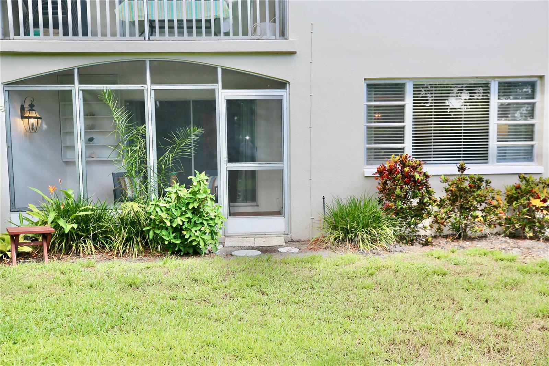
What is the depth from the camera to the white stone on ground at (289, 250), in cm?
641.8
